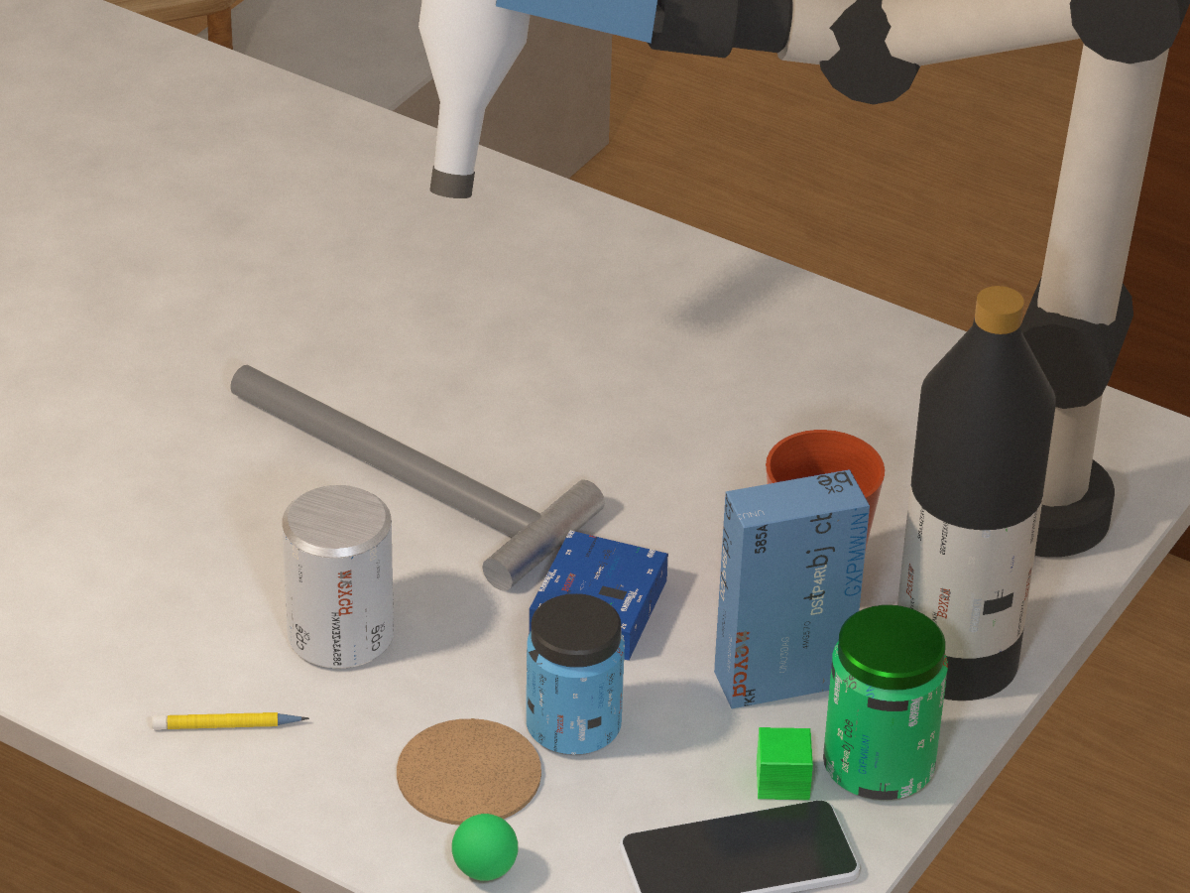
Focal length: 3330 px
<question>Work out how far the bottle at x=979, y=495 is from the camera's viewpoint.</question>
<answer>2.17 meters.</answer>
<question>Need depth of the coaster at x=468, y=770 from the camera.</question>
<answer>Close to 2.22 meters.</answer>
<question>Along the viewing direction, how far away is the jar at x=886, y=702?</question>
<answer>It's about 2.15 meters away.</answer>
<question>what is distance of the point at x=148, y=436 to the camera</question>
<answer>It's roughly 2.49 meters from the lens.</answer>
